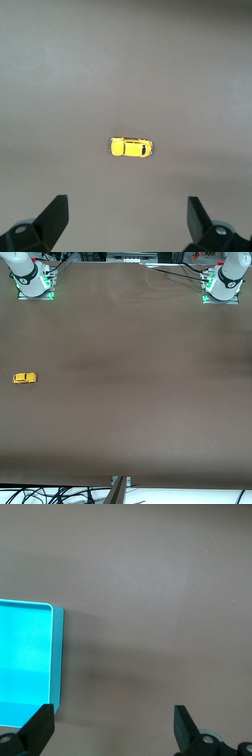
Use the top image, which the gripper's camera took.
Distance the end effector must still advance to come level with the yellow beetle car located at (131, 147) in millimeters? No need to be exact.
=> 341 mm.
